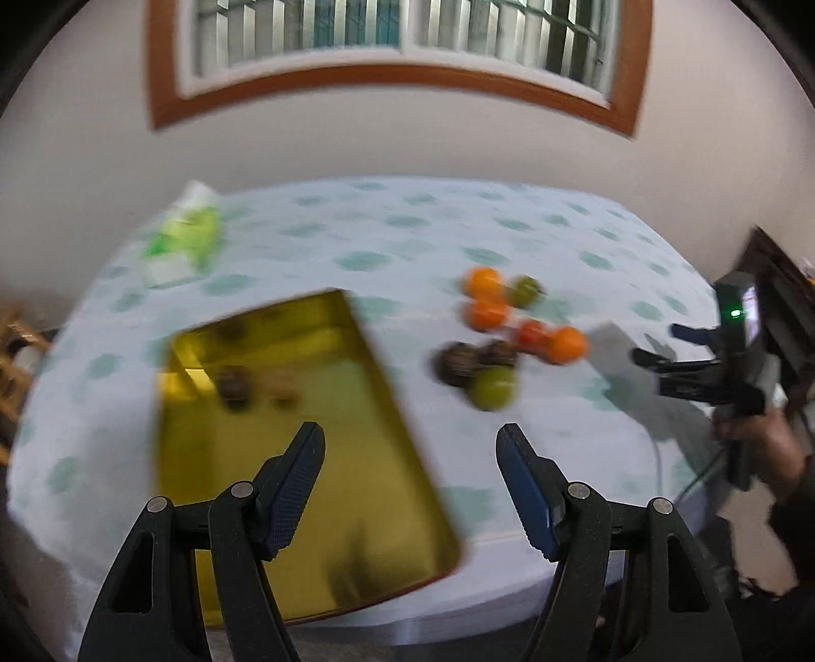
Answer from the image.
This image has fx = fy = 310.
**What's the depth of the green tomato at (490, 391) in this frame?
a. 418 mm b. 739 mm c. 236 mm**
c. 236 mm

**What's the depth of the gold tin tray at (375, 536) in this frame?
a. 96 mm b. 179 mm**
b. 179 mm

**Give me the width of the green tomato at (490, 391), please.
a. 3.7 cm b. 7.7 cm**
a. 3.7 cm

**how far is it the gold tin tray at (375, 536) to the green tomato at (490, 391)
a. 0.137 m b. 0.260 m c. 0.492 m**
a. 0.137 m

